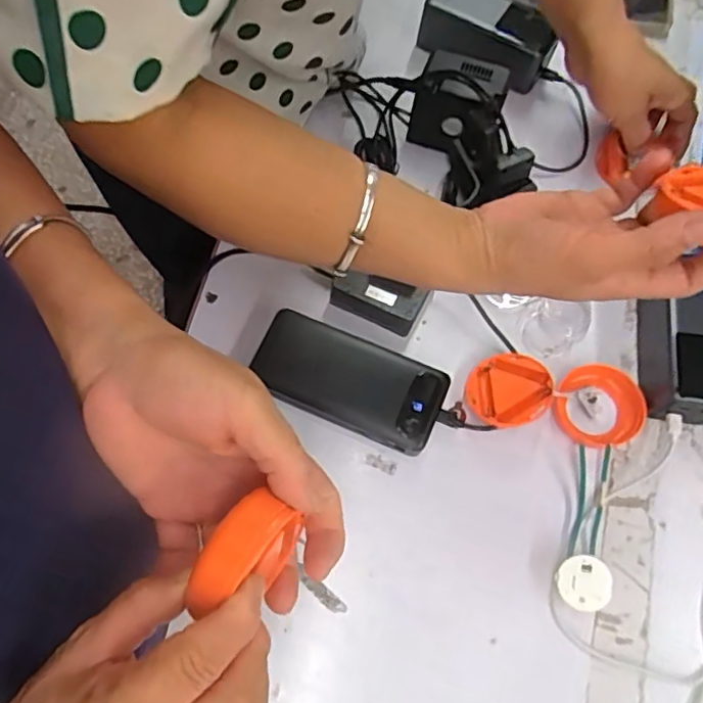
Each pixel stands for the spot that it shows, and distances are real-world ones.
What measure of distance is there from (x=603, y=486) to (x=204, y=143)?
15.39 inches

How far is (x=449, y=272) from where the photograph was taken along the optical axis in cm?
37.9

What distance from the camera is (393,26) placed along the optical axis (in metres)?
0.708

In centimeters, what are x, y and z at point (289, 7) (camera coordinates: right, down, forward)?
(-4.2, -21.3, 39.3)

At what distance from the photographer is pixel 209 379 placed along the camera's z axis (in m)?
0.235

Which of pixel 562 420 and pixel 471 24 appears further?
pixel 471 24

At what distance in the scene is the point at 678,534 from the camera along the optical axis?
1.645ft

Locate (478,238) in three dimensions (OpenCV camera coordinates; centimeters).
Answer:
(7.2, -6.5, 37.7)

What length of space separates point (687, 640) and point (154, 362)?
44.9 centimetres

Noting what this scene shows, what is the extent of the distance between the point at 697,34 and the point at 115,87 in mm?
702

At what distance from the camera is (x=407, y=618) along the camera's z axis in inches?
17.70

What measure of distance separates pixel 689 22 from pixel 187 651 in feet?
2.695

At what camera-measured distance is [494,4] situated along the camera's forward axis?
63.8 centimetres

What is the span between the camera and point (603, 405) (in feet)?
1.736

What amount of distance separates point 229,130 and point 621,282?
0.787 ft

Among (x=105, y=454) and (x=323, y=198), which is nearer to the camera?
(x=105, y=454)

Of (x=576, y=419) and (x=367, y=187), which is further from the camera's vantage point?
(x=576, y=419)

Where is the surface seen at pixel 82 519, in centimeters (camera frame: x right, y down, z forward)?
(-12.5, 7.8, 25.9)

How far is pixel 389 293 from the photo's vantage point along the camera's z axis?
0.525m

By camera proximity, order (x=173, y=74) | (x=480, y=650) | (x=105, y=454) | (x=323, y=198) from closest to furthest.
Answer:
(x=105, y=454) → (x=173, y=74) → (x=323, y=198) → (x=480, y=650)

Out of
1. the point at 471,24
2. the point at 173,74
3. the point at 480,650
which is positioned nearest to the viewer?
the point at 173,74

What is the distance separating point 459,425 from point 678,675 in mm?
234

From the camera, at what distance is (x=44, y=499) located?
0.240 meters
